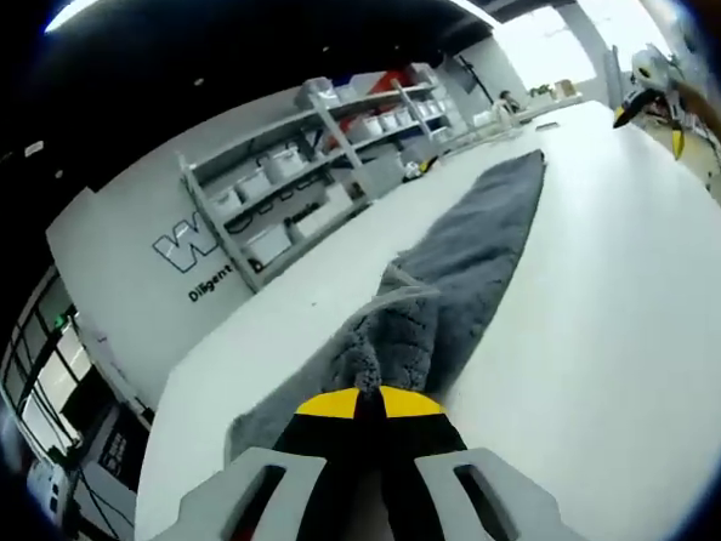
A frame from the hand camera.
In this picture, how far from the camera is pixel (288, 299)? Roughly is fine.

Estimated at 61 centimetres.

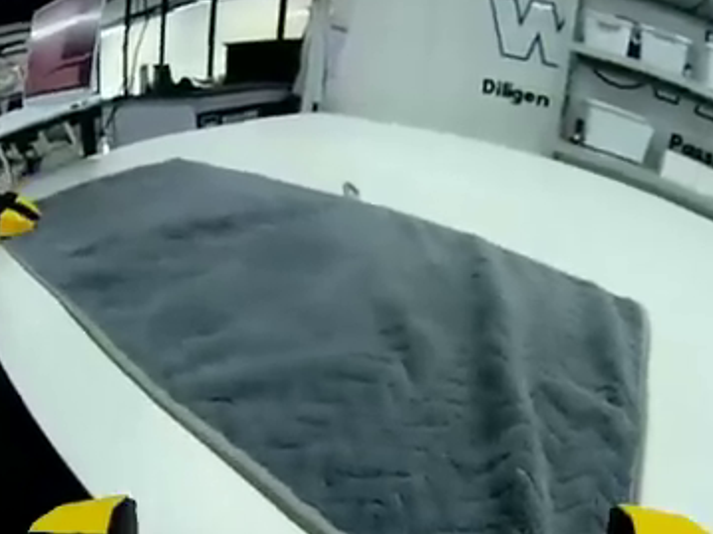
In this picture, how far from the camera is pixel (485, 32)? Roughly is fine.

Estimated at 241 centimetres.

